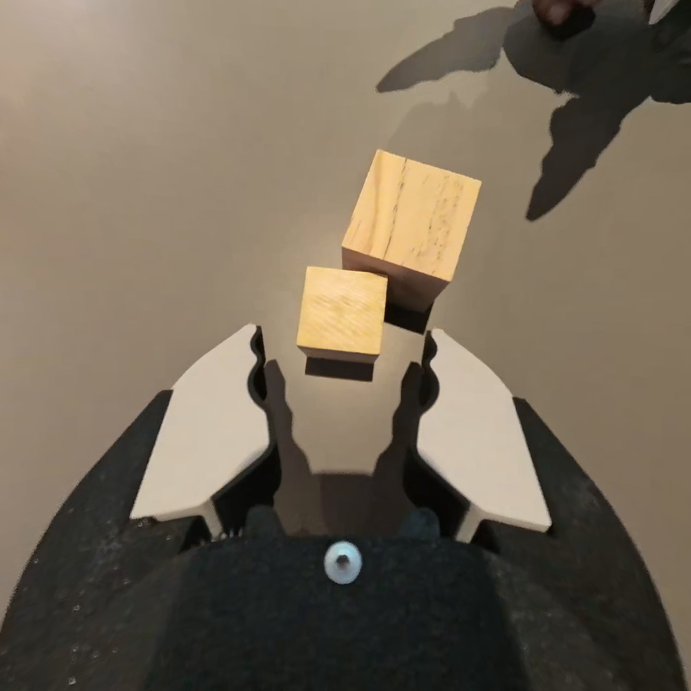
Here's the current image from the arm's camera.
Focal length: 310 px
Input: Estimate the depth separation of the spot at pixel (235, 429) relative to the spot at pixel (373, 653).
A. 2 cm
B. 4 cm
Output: B. 4 cm
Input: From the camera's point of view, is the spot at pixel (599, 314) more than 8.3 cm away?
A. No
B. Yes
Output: B. Yes
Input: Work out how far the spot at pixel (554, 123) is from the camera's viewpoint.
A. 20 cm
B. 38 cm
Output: A. 20 cm
